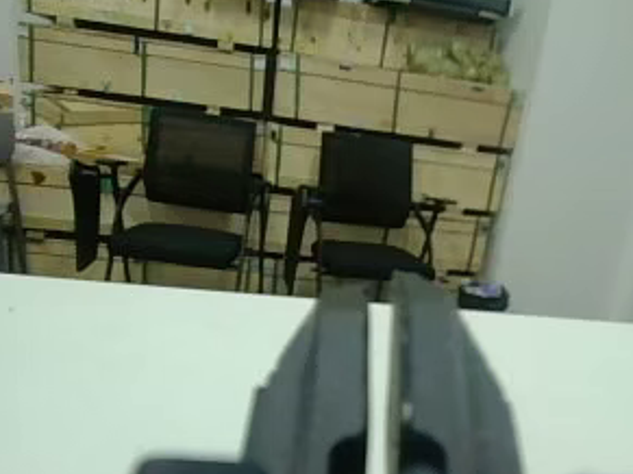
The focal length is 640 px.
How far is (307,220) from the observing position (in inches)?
101.31

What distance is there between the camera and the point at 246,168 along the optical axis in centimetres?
245.6

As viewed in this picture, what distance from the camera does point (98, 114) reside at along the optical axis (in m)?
2.724

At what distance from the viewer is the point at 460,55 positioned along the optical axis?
2.906m

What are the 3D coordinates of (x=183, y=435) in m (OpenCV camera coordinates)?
(-0.074, 0.109, 0.349)

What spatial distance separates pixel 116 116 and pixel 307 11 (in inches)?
33.82

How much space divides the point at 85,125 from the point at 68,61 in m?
0.232

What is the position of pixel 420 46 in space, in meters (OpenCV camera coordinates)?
(0.448, -0.793, 2.872)

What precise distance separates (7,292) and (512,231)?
249.7cm

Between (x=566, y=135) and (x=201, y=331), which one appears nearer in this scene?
(x=201, y=331)

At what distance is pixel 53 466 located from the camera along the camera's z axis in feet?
1.017

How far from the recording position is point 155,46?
270.7cm

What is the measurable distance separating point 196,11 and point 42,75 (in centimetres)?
63.9

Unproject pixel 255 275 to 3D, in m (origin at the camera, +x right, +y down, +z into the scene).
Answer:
(-0.243, 0.155, 2.620)

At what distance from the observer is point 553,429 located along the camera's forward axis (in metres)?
0.405

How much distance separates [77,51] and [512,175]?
1.790 metres

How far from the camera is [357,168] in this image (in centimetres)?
249.4

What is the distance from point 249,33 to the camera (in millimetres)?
2718

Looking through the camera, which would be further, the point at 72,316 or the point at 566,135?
the point at 566,135

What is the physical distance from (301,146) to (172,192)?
1.917 feet
